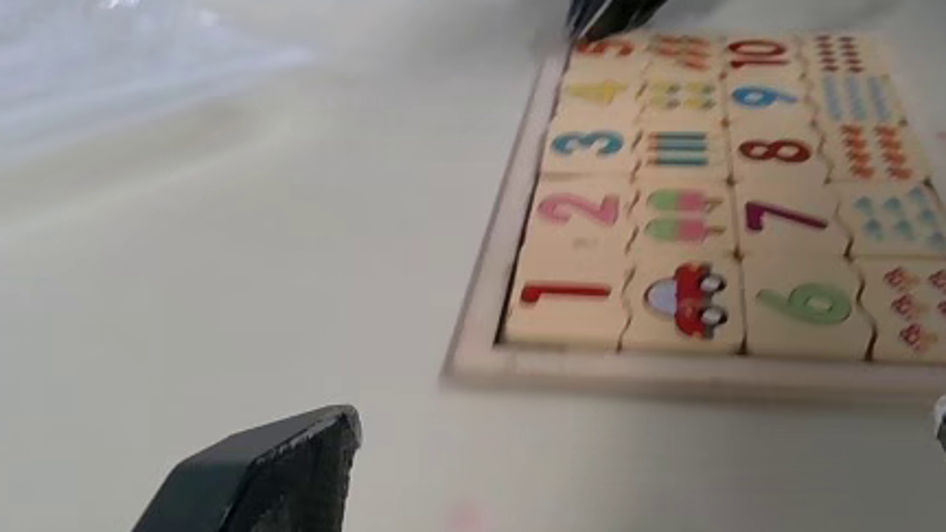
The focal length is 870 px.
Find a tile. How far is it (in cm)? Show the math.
Location: (804, 314)
Edge pixels: (746, 306), (862, 309)
Apparent size = √((862 - 746)² + (309 - 306)²) = 116 px
True size ≈ 2.7 cm
Distance = focal length · true size / apparent size = 870 · 2.7 / 116 = 20.2 cm
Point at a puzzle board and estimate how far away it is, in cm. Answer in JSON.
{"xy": [728, 220], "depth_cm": 23.3}
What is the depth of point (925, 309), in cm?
20.4
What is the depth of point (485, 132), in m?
0.283
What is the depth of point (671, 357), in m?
0.195
